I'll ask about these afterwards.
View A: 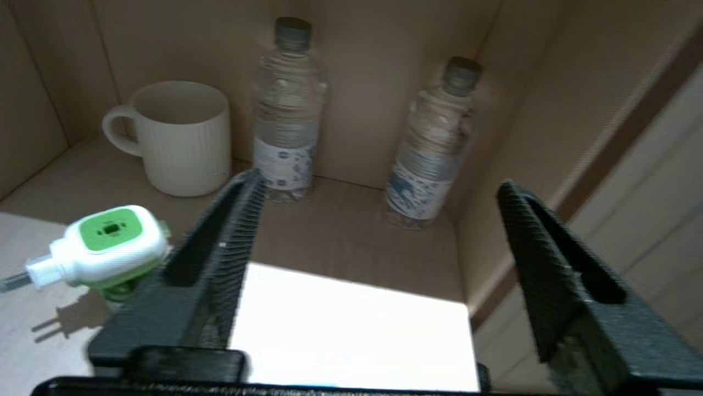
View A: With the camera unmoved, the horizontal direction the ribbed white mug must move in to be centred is right.
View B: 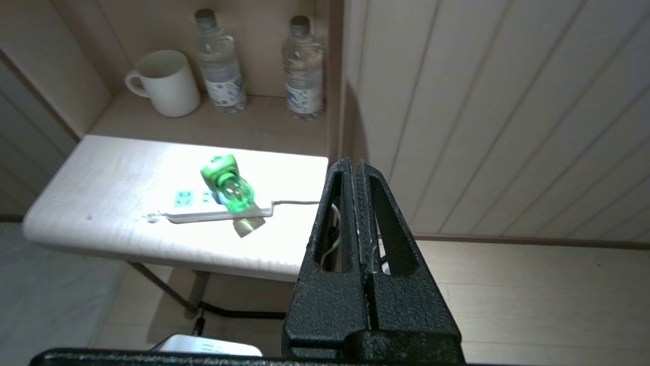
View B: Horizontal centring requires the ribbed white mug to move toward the right.
